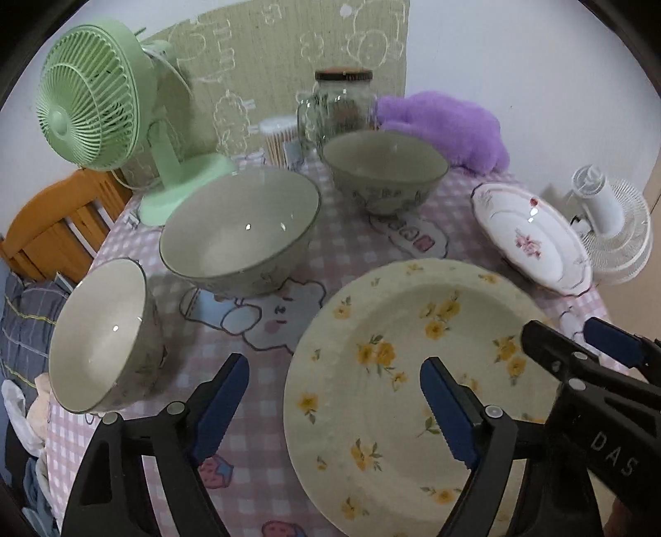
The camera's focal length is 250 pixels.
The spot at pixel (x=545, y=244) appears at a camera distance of 0.232 m.
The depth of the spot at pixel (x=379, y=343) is 0.167 m.
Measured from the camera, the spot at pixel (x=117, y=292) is 0.153 m away.
